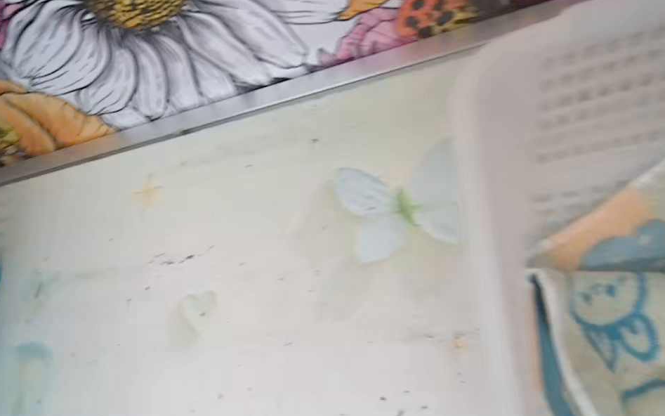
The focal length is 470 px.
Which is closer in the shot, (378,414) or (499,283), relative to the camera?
(499,283)

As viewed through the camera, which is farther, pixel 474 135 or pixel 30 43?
pixel 30 43

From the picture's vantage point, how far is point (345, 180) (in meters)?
0.394

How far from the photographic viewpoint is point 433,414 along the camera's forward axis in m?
0.306

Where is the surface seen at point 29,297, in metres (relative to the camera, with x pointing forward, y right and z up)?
(0.448, -0.309, -0.086)

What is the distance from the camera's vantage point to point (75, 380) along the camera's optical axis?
395mm

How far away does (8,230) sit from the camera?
49.5 centimetres

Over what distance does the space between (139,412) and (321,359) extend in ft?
0.531

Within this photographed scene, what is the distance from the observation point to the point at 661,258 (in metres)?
0.293

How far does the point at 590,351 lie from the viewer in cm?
27.1

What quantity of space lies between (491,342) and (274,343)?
18.8 cm

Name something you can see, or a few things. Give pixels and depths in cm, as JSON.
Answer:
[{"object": "white basket", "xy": [648, 62], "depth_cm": 28.0}]

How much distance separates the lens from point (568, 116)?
11.94 inches

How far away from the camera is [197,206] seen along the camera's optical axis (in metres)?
0.429

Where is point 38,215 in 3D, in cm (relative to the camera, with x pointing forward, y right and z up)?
(48.9, -32.2, -0.8)

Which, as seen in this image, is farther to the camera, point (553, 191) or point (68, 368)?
point (68, 368)

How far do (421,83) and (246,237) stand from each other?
189 millimetres

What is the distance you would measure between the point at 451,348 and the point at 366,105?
202 millimetres
